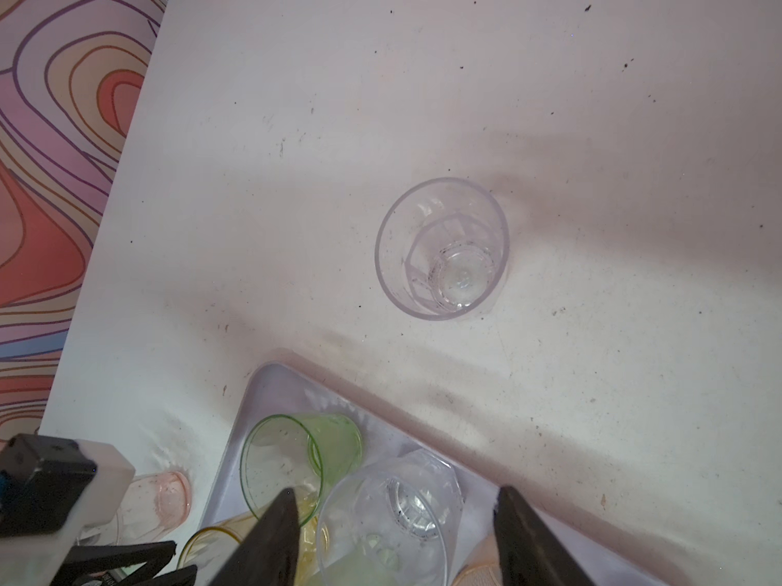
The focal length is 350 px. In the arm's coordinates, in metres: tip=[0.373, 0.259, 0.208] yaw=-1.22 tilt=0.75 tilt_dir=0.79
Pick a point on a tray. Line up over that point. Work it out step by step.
Tray: at (282, 390)
Going straight down, the gripper lands at: (487, 427)
Error right in the picture ≈ -0.200 m
Error up in the picture ≈ 0.024 m
Picture right, in the arm's axes = (cos(yaw), sin(yaw)) = (cos(-1.22), sin(-1.22)) = (0.344, -0.939)
Picture up, in the arm's axes = (-sin(yaw), cos(yaw)) = (0.939, 0.344)
Move = error right × picture right + error up × picture up = -0.200 × (0.344, -0.939) + 0.024 × (0.939, 0.344) = (-0.046, 0.196) m
Goal = tip + move = (0.373, 0.259) + (-0.046, 0.196) = (0.327, 0.455) m
Distance to move = √((-0.046)² + 0.196²) = 0.201 m
Lined up already (within 0.02 m)? 0.201 ≥ 0.02, so no
